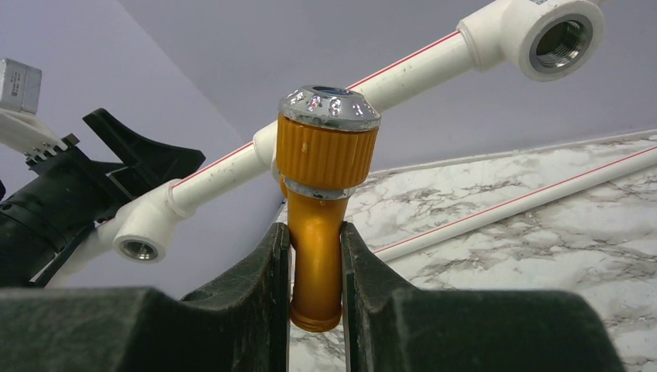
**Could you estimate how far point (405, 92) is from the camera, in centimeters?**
It's 21.0cm away.

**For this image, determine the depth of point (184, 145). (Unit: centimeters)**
It's roughly 78.0cm from the lens.

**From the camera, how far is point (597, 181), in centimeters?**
About 49.7cm from the camera.

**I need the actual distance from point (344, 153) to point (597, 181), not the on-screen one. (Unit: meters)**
My estimate is 0.553m.

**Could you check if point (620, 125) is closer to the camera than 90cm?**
Yes.

